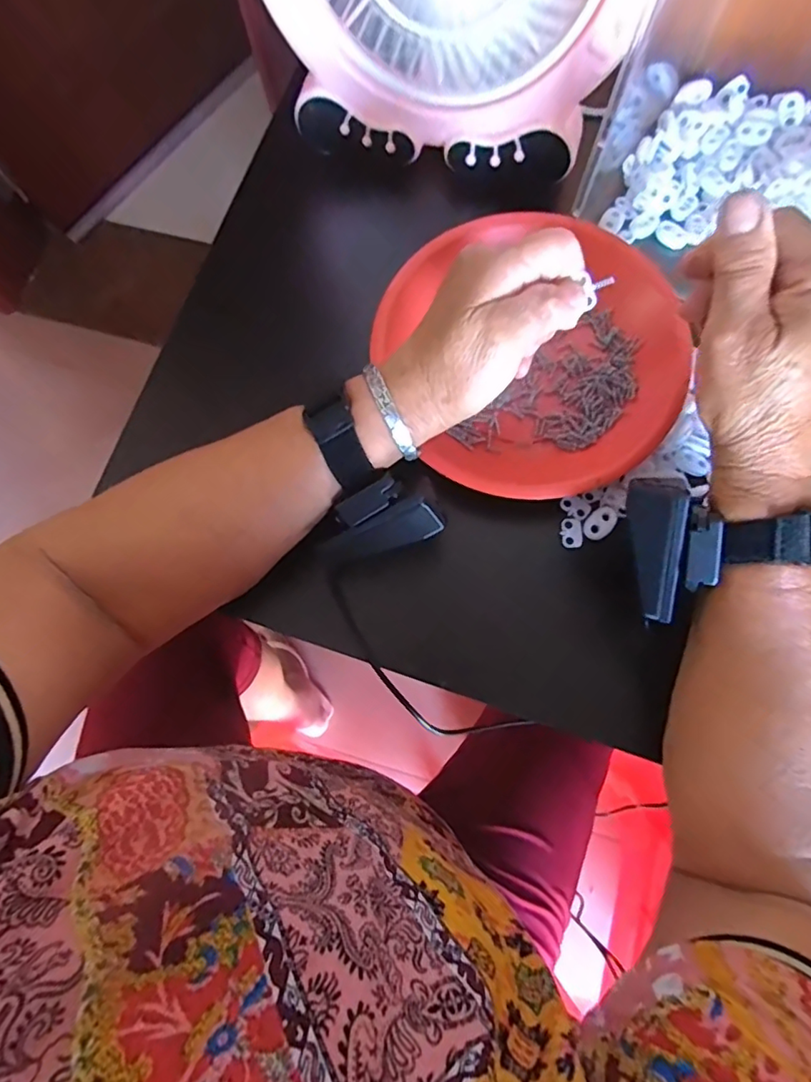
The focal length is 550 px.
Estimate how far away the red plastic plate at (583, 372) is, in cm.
35.9
